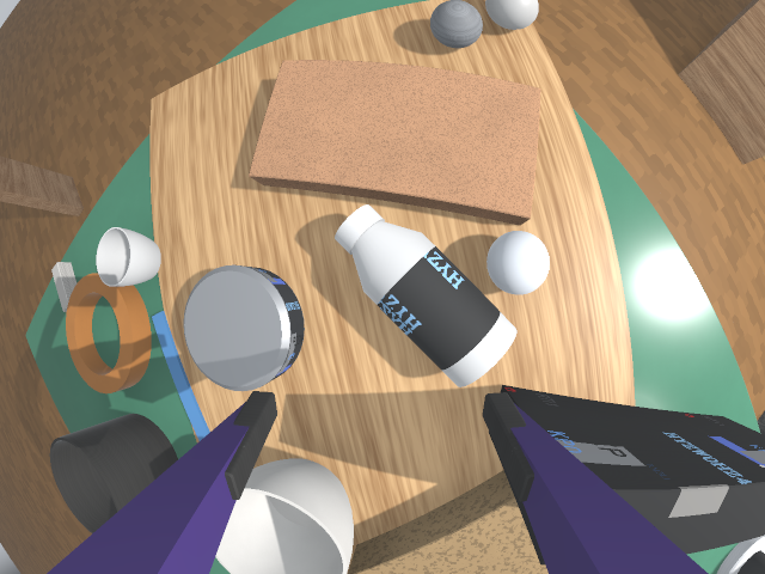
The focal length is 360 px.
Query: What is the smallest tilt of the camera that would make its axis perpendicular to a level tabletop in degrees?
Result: 7
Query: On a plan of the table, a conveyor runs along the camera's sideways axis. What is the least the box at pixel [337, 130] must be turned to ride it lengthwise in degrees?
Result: 11
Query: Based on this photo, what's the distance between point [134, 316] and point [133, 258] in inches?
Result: 2
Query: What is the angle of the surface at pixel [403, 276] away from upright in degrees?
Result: 87
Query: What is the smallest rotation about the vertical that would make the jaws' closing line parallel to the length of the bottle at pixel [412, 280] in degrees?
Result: 45
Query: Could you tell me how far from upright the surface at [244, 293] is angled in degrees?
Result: 90
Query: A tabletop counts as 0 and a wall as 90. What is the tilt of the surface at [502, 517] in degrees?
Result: 0
